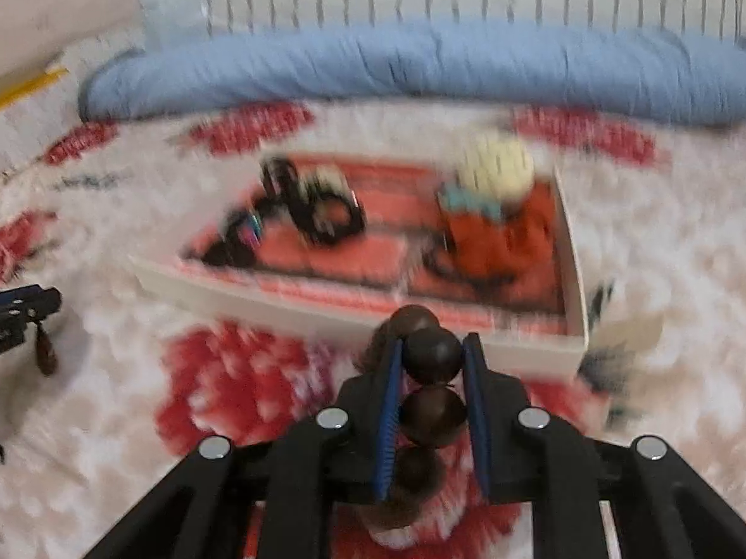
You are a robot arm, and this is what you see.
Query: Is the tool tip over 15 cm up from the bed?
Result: nope
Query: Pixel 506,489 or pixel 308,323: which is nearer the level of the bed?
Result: pixel 308,323
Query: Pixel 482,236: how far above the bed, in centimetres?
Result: 3.8
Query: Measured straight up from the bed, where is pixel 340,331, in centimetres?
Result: 1.6
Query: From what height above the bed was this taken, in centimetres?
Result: 18.6
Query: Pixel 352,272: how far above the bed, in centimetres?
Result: 0.0
